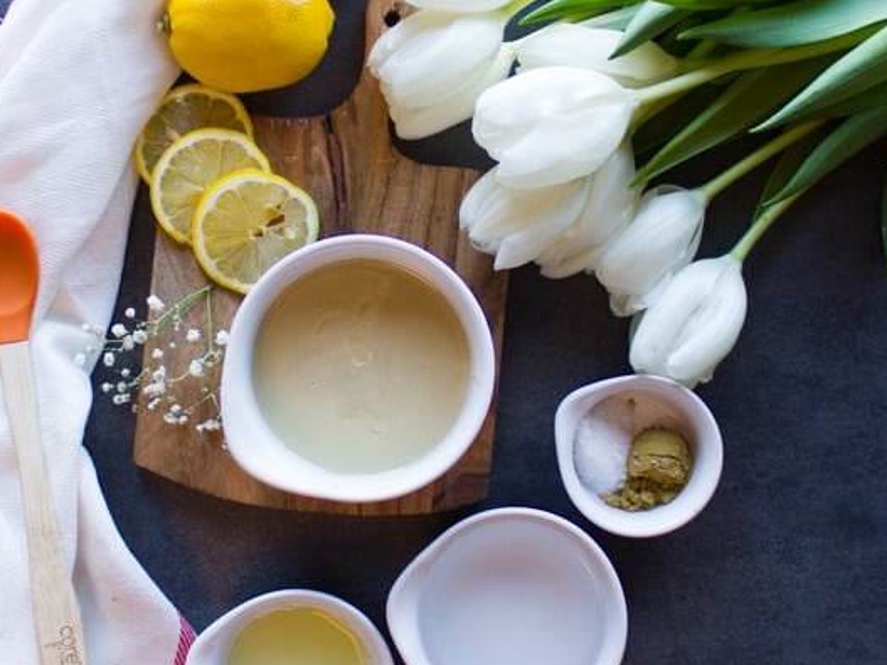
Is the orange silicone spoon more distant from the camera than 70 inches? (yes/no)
no
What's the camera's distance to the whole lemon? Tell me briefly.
It's roughly 38.1 inches from the lens.
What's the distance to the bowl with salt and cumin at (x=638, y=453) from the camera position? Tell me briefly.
About 38.4 inches.
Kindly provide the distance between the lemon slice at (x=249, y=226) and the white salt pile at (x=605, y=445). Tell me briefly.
About 8.0 inches apart.
